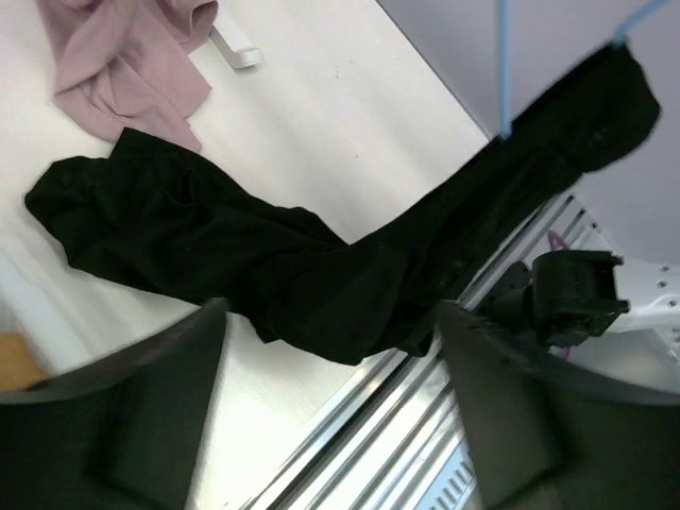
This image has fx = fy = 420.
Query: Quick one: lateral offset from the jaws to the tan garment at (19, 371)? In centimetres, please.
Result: 16.8 cm to the left.
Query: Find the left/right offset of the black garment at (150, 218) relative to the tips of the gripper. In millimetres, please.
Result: 150 mm to the left.
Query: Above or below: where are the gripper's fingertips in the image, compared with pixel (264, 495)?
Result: Above.
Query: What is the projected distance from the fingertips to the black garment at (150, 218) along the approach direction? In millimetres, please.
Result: ~153 mm.
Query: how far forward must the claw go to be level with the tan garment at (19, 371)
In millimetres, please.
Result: ~12 mm.
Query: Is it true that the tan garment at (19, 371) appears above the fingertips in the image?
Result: No.
